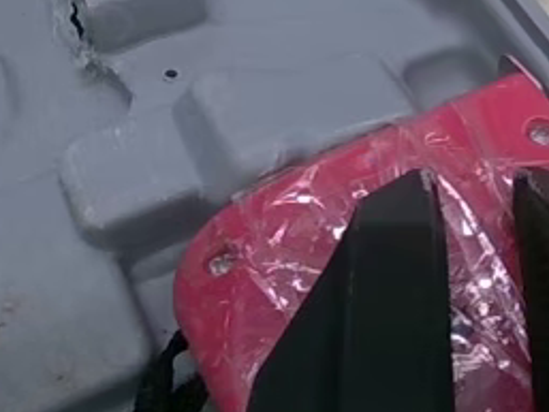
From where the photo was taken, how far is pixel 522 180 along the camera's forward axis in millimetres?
97

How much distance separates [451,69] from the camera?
0.133 meters

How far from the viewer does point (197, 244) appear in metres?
0.109

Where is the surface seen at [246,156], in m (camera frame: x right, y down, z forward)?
(-0.004, -0.007, 0.118)

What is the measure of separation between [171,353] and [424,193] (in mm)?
40

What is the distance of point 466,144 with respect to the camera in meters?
0.111

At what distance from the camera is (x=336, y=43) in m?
0.135

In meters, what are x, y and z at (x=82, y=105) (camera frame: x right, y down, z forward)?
(-0.029, -0.016, 0.132)

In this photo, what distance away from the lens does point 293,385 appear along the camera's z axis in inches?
2.76

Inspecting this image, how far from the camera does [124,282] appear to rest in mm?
117

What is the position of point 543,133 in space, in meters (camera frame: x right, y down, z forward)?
(0.038, -0.010, 0.113)

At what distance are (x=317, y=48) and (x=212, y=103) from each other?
2.3 centimetres

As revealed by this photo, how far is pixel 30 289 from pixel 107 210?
14 mm

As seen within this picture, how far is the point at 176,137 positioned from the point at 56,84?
24 millimetres

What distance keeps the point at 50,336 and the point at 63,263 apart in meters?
0.010

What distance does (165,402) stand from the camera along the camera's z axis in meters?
0.110

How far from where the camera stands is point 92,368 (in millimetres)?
110

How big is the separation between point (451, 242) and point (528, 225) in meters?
0.010
